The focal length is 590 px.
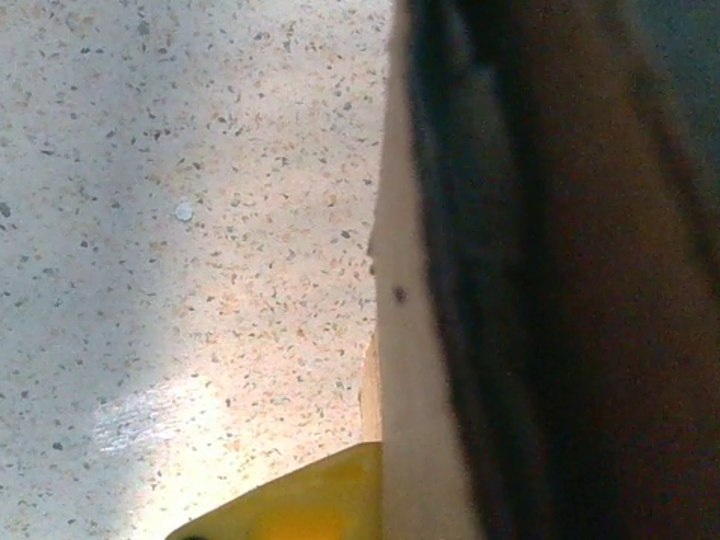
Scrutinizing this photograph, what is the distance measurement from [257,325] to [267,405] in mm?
43

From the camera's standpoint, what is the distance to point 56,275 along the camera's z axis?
0.24 m

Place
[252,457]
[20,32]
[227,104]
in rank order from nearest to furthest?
[20,32] < [227,104] < [252,457]

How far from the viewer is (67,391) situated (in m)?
0.26

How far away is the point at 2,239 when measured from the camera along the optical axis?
0.23m

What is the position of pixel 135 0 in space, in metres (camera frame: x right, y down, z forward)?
(-0.082, -0.099, 0.217)

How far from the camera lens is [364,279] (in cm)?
28.7

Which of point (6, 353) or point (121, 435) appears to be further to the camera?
point (121, 435)

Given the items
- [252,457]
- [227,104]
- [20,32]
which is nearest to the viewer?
[20,32]

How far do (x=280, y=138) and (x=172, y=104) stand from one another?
4.4cm

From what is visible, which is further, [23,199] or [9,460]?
[9,460]

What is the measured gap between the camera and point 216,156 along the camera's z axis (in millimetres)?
245

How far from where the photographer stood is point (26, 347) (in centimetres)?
24.3

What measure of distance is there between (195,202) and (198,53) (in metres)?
0.06

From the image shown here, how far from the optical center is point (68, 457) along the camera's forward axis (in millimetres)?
264

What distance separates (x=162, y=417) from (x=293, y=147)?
0.14m

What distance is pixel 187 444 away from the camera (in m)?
0.28

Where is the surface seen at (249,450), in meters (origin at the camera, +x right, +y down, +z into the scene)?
(-0.054, 0.089, 0.295)

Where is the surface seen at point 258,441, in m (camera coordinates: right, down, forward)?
(-0.050, 0.085, 0.296)

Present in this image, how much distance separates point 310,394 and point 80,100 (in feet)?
0.55

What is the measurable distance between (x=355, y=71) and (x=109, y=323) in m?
0.15

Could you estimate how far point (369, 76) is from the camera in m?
0.26

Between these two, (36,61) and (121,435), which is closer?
(36,61)
